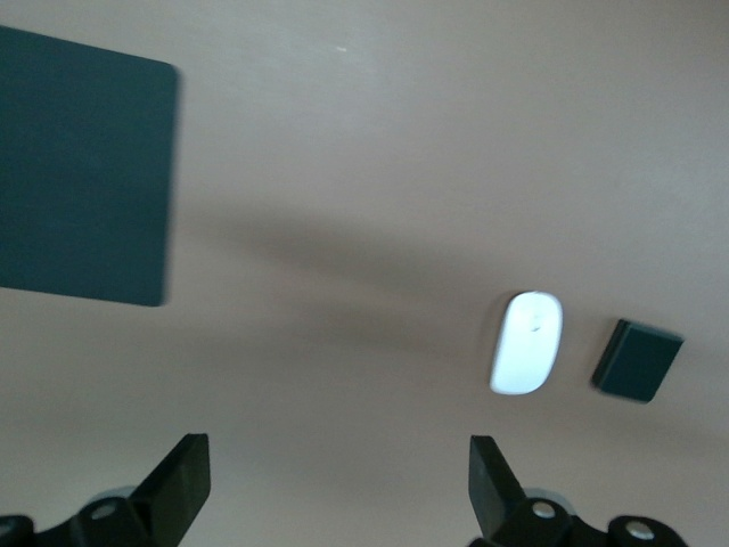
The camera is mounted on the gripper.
How far ahead of the fingertips, in the direction they point, is the white oval mouse? No need to be exact. Answer in a sentence. -> In the pointing direction, the distance still to close between the jaws and the white oval mouse is 27cm.
Where does the white oval mouse sit laterally compared with the fingertips? No need to be exact. Answer in a sentence. -> Measured sideways from the fingers, the position of the white oval mouse is 17cm to the right.
